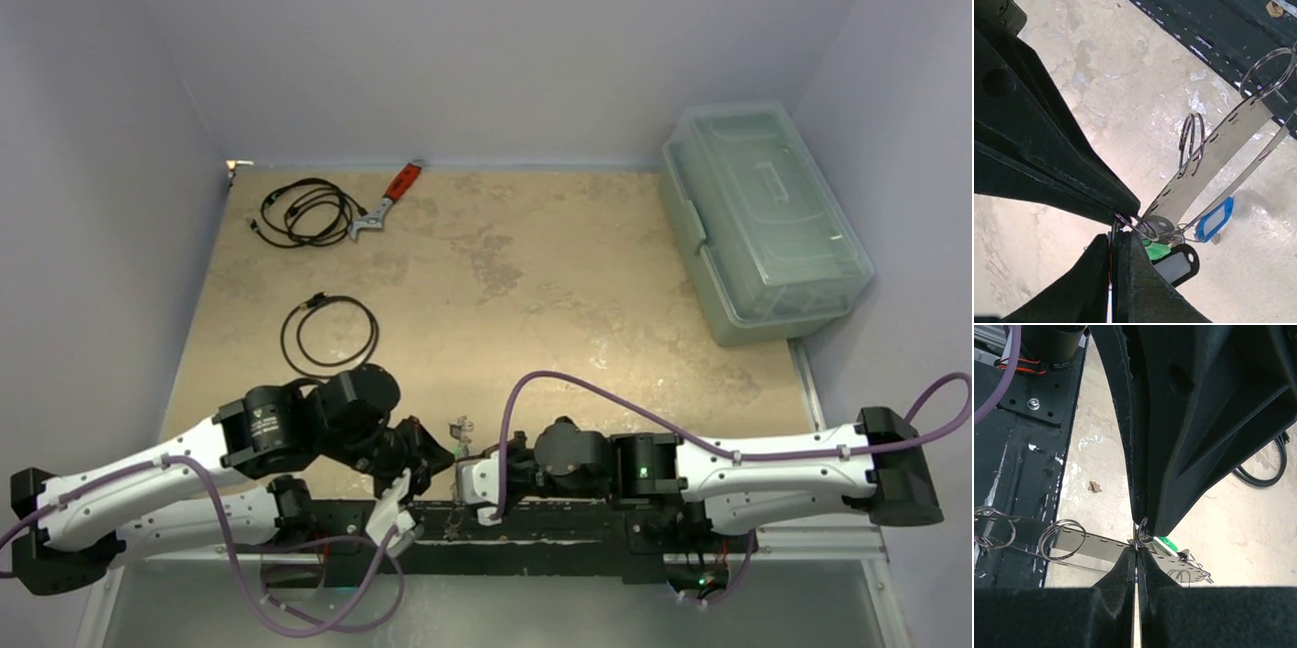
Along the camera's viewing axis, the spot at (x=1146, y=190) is 0.38 meters out.
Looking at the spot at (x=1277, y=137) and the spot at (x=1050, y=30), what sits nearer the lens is the spot at (x=1277, y=137).
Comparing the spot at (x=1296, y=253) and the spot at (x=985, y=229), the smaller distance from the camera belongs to the spot at (x=1296, y=253).
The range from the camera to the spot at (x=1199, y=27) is 0.32 meters.
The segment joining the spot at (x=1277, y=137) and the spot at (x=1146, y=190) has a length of 0.13 meters.
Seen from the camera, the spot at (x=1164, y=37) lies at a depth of 0.34 meters.
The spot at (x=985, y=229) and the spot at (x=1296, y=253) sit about 0.40 meters from each other.
